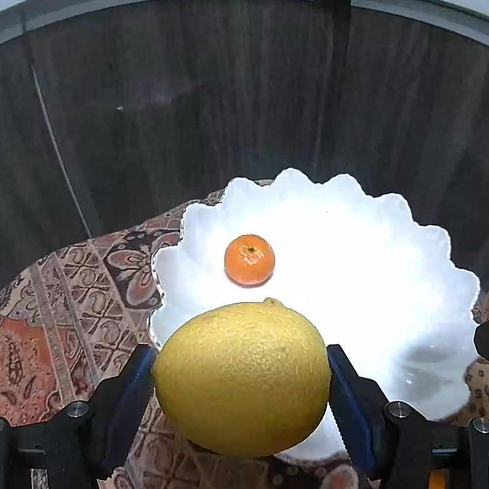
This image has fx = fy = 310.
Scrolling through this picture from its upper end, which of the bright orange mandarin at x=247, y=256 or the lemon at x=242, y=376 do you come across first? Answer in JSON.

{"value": "the bright orange mandarin"}

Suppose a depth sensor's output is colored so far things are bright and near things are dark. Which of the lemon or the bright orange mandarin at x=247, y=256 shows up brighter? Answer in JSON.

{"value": "the bright orange mandarin"}

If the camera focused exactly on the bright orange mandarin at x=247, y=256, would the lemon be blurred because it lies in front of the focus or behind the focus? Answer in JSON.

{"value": "in front of the focus"}

